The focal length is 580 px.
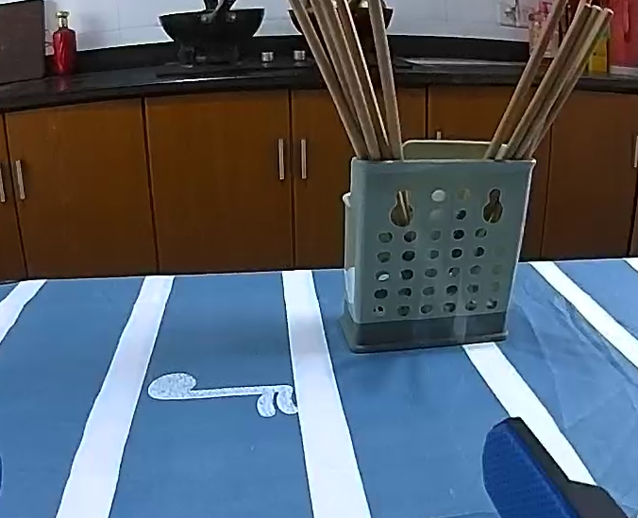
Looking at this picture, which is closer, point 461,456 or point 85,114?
point 461,456

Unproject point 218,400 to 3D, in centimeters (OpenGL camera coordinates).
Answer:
(-6.5, -9.3, -37.1)

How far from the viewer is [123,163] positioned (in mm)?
1460

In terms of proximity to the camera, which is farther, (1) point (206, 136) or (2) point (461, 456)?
(1) point (206, 136)

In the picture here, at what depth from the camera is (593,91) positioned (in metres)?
1.64

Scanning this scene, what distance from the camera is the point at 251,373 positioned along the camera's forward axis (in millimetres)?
403

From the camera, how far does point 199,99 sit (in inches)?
56.84

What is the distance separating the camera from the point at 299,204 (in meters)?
1.60

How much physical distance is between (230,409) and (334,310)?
16.2 cm

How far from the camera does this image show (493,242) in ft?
1.37

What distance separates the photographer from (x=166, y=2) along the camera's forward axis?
1.85 meters

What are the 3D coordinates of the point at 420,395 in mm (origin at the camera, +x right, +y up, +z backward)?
(69, -91, -380)

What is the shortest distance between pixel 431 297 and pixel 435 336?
3.4 cm

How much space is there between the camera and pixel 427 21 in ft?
6.69

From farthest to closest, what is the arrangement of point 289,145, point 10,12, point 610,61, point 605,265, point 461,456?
point 610,61 → point 10,12 → point 289,145 → point 605,265 → point 461,456

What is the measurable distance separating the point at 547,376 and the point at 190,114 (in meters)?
1.25

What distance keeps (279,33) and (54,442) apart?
1.88 metres

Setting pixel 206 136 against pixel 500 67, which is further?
pixel 500 67

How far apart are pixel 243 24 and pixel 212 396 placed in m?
1.45

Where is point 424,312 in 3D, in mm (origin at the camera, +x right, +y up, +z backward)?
(79, -40, -432)

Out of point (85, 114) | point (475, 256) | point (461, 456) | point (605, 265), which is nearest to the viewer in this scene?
point (461, 456)

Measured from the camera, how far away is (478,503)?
0.926ft

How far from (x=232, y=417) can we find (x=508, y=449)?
270 mm
